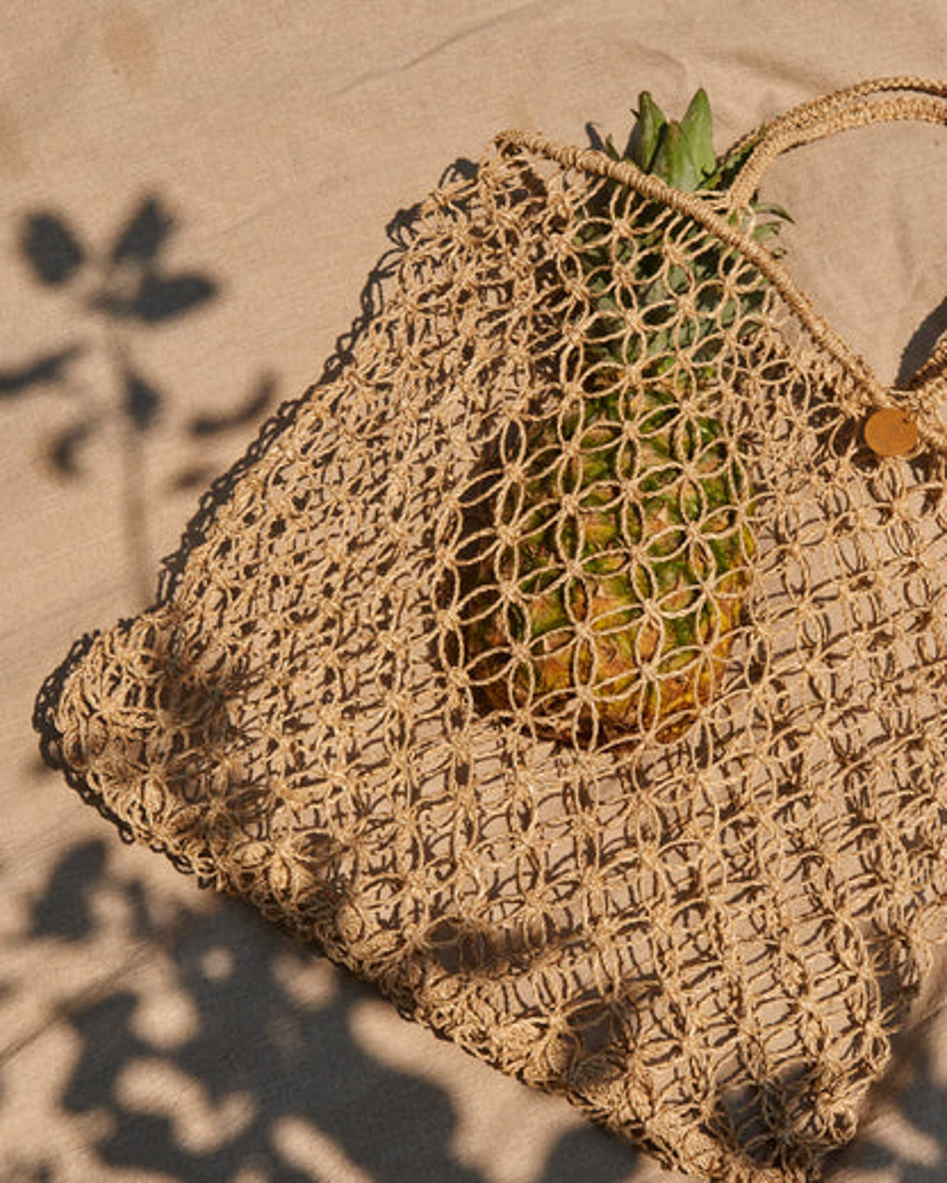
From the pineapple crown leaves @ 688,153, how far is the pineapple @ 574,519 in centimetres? Somewhere around 16.7 centimeters.
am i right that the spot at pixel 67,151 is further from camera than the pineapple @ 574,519 Yes.
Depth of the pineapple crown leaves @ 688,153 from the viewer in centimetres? 70.1 centimeters or so.
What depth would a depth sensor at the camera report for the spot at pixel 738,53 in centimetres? It's about 80.7 centimeters away.
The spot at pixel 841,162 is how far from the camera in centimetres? It's about 79.9 centimeters away.
